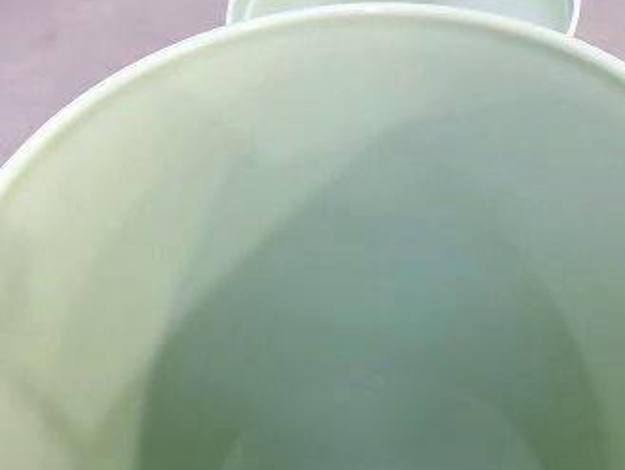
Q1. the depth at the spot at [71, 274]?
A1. 107 millimeters.

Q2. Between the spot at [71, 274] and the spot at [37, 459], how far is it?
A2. 31 millimeters.

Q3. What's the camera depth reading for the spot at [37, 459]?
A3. 89 millimeters.

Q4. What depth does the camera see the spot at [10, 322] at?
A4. 94 millimeters.

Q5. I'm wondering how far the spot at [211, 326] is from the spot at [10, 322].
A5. 47 millimeters.

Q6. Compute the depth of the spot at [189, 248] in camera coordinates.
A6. 125 millimeters.

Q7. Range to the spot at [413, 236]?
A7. 132 millimeters.

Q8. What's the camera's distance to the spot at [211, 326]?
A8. 133 millimeters.

